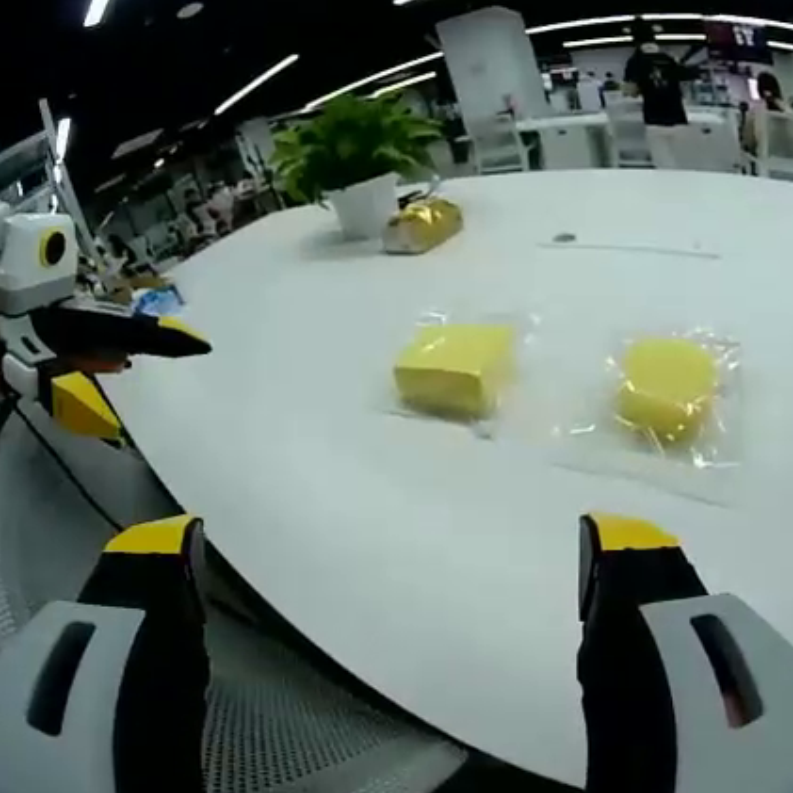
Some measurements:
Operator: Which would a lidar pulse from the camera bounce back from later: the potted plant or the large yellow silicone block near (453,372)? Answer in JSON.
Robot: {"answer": "the potted plant"}
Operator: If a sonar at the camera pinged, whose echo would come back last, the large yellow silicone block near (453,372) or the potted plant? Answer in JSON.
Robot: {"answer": "the potted plant"}
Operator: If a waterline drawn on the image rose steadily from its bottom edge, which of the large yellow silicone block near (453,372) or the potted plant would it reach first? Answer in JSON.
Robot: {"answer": "the large yellow silicone block"}
